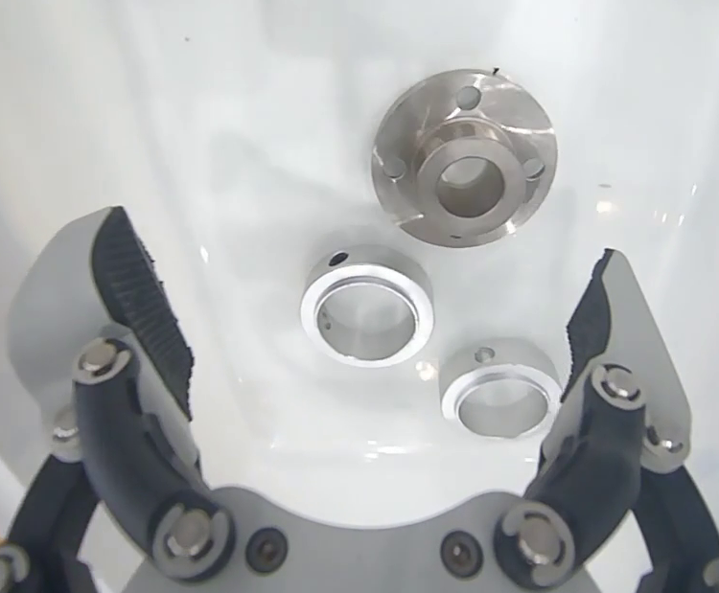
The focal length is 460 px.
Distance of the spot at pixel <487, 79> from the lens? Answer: roughly 12.6 cm
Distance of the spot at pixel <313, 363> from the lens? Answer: roughly 20.7 cm
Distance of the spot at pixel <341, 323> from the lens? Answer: roughly 18.6 cm
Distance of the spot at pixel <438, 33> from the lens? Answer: roughly 12.2 cm
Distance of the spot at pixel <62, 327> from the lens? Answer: roughly 8.6 cm
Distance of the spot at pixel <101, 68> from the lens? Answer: roughly 13.7 cm
